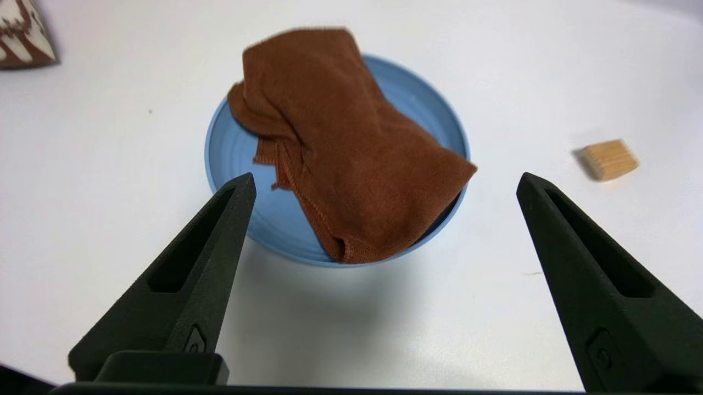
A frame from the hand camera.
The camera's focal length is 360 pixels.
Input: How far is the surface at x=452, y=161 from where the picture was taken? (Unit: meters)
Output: 0.244 meters.
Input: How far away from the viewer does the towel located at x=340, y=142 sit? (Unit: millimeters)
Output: Roughly 237 millimeters.
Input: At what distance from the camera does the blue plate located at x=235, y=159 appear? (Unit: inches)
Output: Depth: 10.9 inches.
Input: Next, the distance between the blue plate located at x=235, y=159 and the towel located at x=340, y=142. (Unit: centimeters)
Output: approx 9.3 centimeters
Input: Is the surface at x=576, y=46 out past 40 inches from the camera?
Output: No
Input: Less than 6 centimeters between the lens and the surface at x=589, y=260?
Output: No
